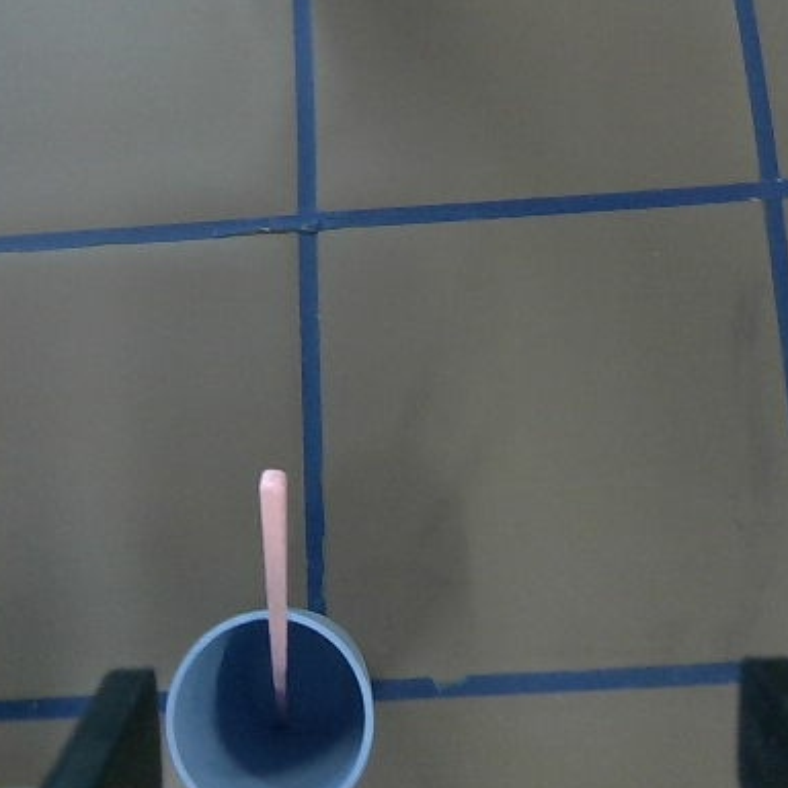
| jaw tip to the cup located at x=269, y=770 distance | 28 cm |
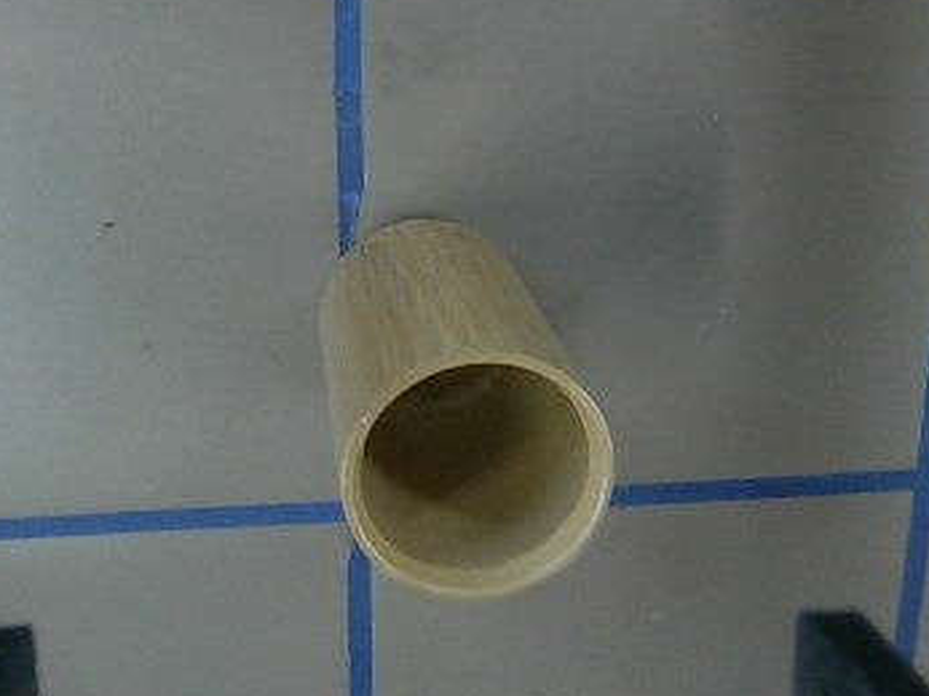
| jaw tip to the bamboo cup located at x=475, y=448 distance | 29 cm |
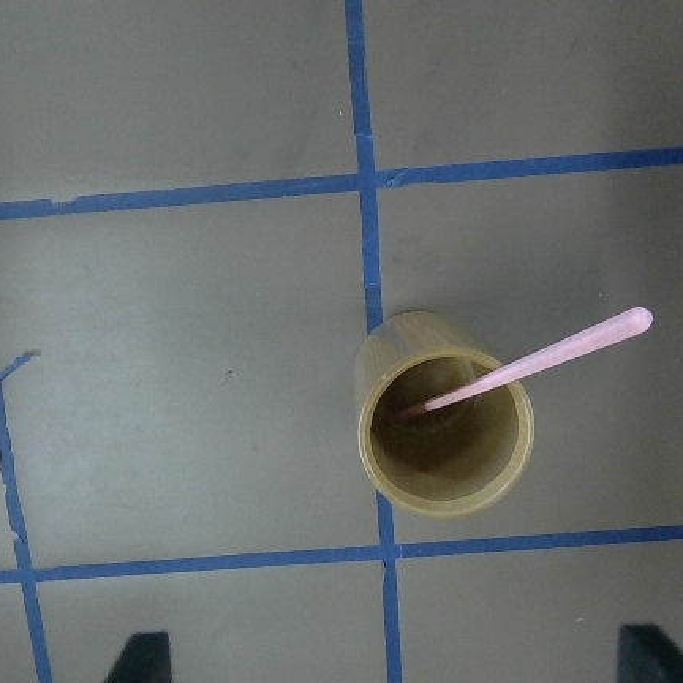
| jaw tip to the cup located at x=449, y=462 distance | 24 cm |
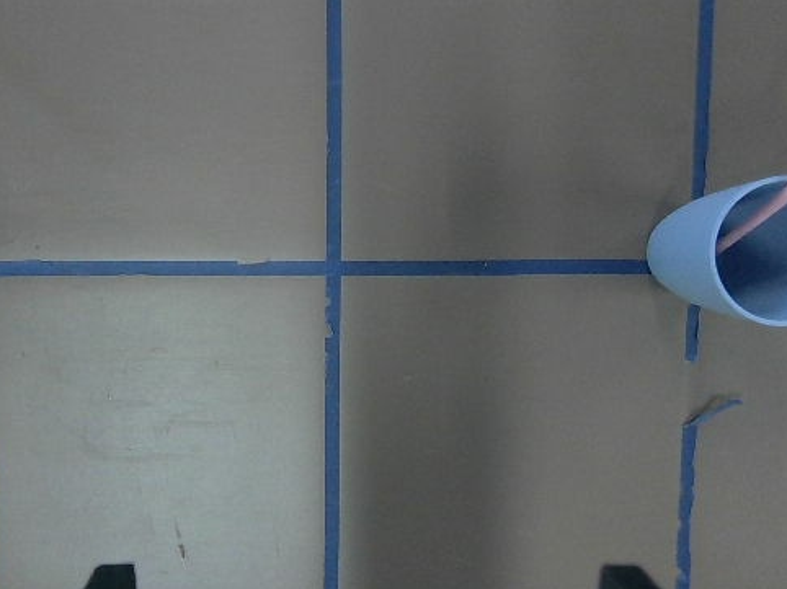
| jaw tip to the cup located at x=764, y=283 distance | 41 cm |
